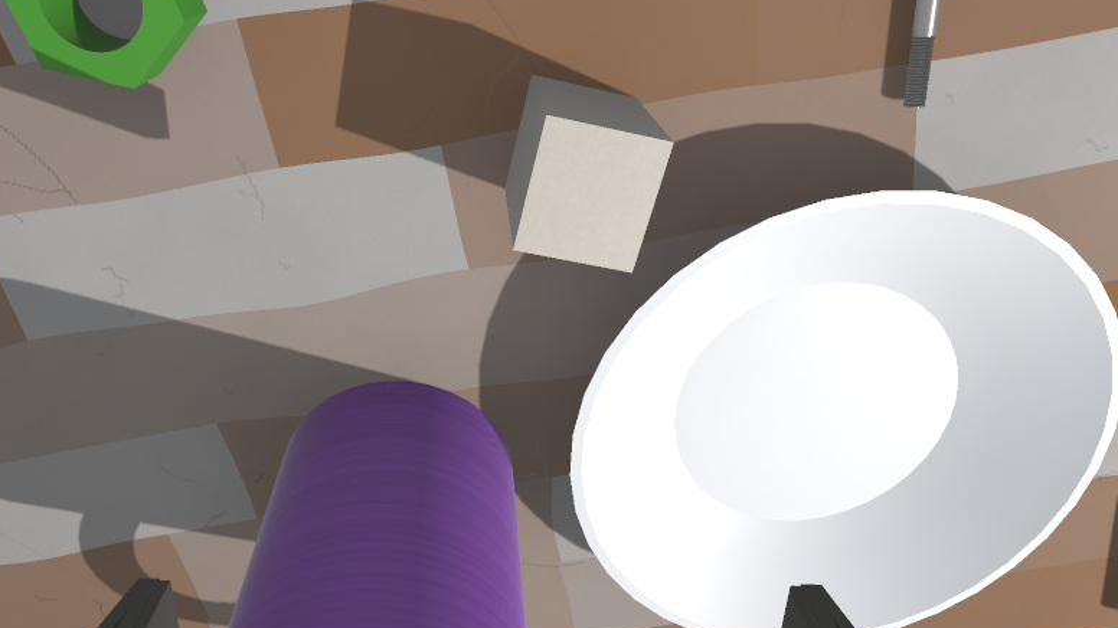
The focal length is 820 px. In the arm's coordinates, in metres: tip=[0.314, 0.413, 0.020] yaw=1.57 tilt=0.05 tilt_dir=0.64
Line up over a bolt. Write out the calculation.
Bolt: at (924, 26)
Going straight down, the gripper lands at: (475, 282)
Offset right in the picture: about 0.101 m
Offset up in the picture: about 0.067 m
Picture right, in the arm's axes = (cos(yaw), sin(yaw)) = (cos(1.57), sin(1.57)) = (0.001, 1.000)
Picture up, in the arm's axes = (-sin(yaw), cos(yaw)) = (-1.000, 0.001)
Move = offset right * picture right + offset up * picture up = 0.101 * (0.001, 1.000) + 0.067 * (-1.000, 0.001) = (-0.067, 0.101) m
New position = tip + move = (0.314, 0.413) + (-0.067, 0.101) = (0.247, 0.514) m
Distance to move = sqrt((-0.067)^2 + 0.101^2) = 0.121 m
Already lined up (within 0.02 m)? 0.121 >= 0.02, so no
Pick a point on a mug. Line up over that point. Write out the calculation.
Mug: at (388, 530)
Going straight down, the gripper lands at: (475, 282)
Offset right in the picture: about -0.019 m
Offset up in the picture: about -0.031 m
Picture right, in the arm's axes = (cos(yaw), sin(yaw)) = (cos(1.57), sin(1.57)) = (0.001, 1.000)
Picture up, in the arm's axes = (-sin(yaw), cos(yaw)) = (-1.000, 0.001)
Move = offset right * picture right + offset up * picture up = -0.019 * (0.001, 1.000) + (-0.031) * (-1.000, 0.001) = (0.031, -0.019) m
New position = tip + move = (0.314, 0.413) + (0.031, -0.019) = (0.345, 0.394) m
Distance to move = sqrt(0.031^2 + (-0.019)^2) = 0.036 m
Already lined up (within 0.02 m)? 0.036 >= 0.02, so no
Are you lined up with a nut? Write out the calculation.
Nut: at (84, 42)
Going straight down, the gripper lands at: (475, 282)
Offset right in the picture: about -0.083 m
Offset up in the picture: about 0.061 m
Picture right, in the arm's axes = (cos(yaw), sin(yaw)) = (cos(1.57), sin(1.57)) = (0.001, 1.000)
Picture up, in the arm's axes = (-sin(yaw), cos(yaw)) = (-1.000, 0.001)
Move = offset right * picture right + offset up * picture up = -0.083 * (0.001, 1.000) + 0.061 * (-1.000, 0.001) = (-0.061, -0.083) m
New position = tip + move = (0.314, 0.413) + (-0.061, -0.083) = (0.253, 0.330) m
Distance to move = sqrt((-0.061)^2 + (-0.083)^2) = 0.103 m
Lined up (within 0.02 m)? 0.103 >= 0.02, so no
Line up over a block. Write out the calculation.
Block: at (584, 175)
Going straight down, the gripper lands at: (475, 282)
Offset right in the picture: about 0.020 m
Offset up in the picture: about 0.042 m
Picture right, in the arm's axes = (cos(yaw), sin(yaw)) = (cos(1.57), sin(1.57)) = (0.001, 1.000)
Picture up, in the arm's axes = (-sin(yaw), cos(yaw)) = (-1.000, 0.001)
Move = offset right * picture right + offset up * picture up = 0.020 * (0.001, 1.000) + 0.042 * (-1.000, 0.001) = (-0.042, 0.020) m
New position = tip + move = (0.314, 0.413) + (-0.042, 0.020) = (0.272, 0.433) m
Distance to move = sqrt((-0.042)^2 + 0.020^2) = 0.047 m
Already lined up (within 0.02 m)? 0.047 >= 0.02, so no
